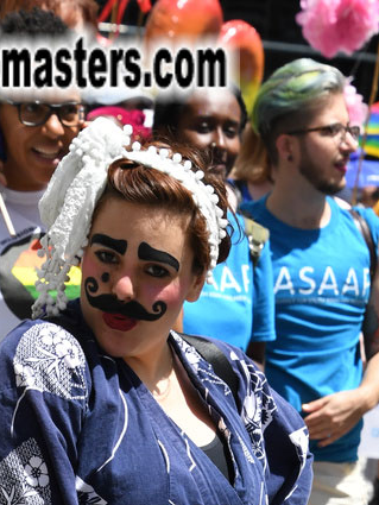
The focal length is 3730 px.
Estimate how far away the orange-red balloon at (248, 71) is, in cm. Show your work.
Endpoints: (222, 25), (253, 106)
Physical size ~ 30.8 cm
Size in the image = sqrt((253 - 222)**2 + (106 - 25)**2) = 87 px
Depth = focal length * physical size / size in the image = 3730 * 30.8 / 87 = 1320.5 cm
